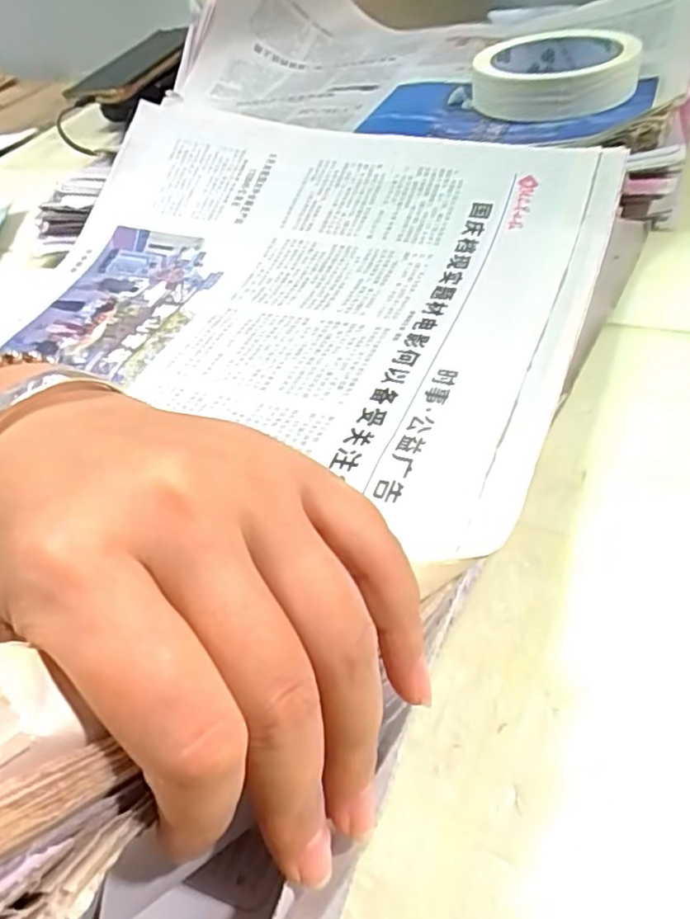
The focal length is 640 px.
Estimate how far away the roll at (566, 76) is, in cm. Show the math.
Opposite edges: (471, 76), (639, 76)
Real size ≈ 10.7 cm
Size in pixels = 639 - 471 = 168 px
Distance = focal length * real size / size in pixels = 640 * 10.7 / 168 = 40.8 cm
